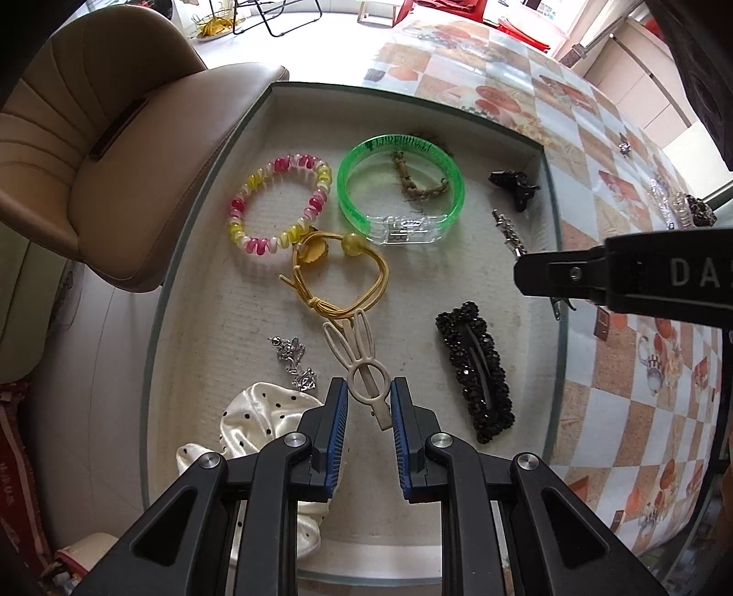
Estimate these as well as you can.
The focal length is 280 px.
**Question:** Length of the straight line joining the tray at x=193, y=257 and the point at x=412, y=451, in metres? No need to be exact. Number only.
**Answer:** 0.14

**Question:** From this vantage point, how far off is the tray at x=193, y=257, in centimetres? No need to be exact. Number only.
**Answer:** 13

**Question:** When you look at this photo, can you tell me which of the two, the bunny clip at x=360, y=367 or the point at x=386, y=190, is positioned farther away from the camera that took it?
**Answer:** point at x=386, y=190

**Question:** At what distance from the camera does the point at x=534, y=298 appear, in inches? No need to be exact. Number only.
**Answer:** 6

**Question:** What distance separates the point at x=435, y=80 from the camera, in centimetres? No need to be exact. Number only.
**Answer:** 21

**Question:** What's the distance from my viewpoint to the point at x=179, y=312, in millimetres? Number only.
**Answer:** 126

